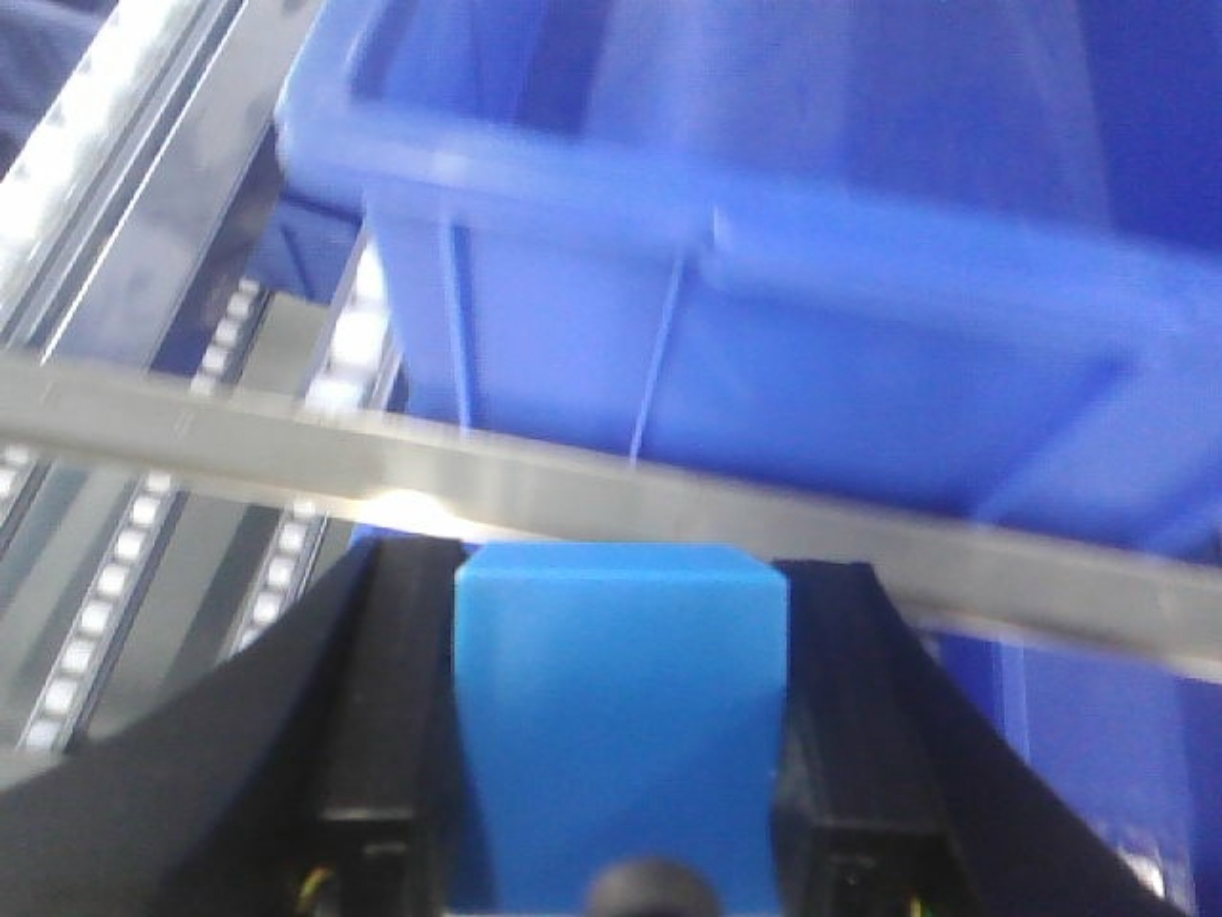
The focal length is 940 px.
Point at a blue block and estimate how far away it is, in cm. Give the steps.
Location: (615, 726)
Endpoints: (459, 727), (780, 731)
Size in the image = sqrt((780 - 459)^2 + (731 - 727)^2) = 321 px
Real size ≈ 3.2 cm
Depth = focal length * real size / size in the image = 940 * 3.2 / 321 = 9.4 cm
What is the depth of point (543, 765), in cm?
9.4
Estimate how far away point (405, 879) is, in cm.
7.7
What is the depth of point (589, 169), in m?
0.232
